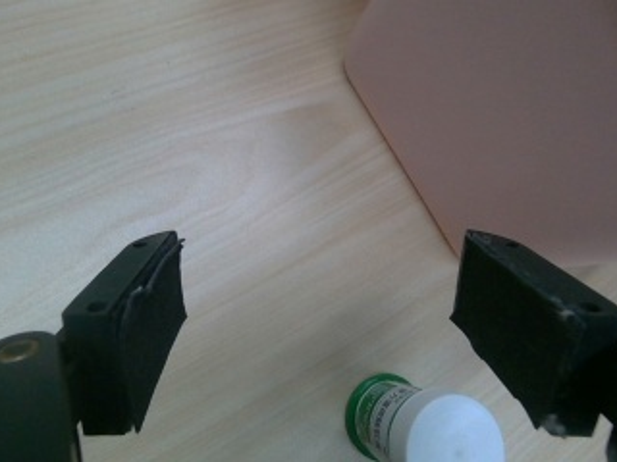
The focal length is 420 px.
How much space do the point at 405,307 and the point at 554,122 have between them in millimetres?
109

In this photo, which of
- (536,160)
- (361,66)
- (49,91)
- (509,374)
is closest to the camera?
(509,374)

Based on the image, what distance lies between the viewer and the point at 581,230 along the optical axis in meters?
0.156

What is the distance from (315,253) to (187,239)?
0.061 meters

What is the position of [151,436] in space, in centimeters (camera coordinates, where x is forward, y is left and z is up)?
(16.9, 6.5, -8.6)

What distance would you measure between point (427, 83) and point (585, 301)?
129 mm

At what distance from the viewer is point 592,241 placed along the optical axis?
0.156 m

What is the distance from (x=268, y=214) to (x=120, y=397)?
5.42 inches

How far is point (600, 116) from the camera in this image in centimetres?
12.8

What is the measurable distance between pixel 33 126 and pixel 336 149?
141 millimetres

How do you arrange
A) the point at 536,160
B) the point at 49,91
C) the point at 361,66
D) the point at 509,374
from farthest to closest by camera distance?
the point at 361,66
the point at 49,91
the point at 536,160
the point at 509,374

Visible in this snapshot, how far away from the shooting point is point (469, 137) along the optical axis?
0.175 meters

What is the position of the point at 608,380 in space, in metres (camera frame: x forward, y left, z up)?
(0.072, -0.049, -0.025)

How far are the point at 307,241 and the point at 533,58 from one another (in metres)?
0.115

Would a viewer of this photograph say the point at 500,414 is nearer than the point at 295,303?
No

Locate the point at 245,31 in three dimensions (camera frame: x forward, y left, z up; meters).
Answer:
(0.214, 0.033, 0.103)

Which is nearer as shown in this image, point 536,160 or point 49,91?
point 536,160

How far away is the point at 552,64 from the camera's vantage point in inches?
5.19

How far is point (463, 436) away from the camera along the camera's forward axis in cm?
15.3

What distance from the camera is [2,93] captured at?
172 mm

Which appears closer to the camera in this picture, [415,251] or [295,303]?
[295,303]

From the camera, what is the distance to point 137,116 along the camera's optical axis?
18.9cm

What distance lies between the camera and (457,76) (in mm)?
163
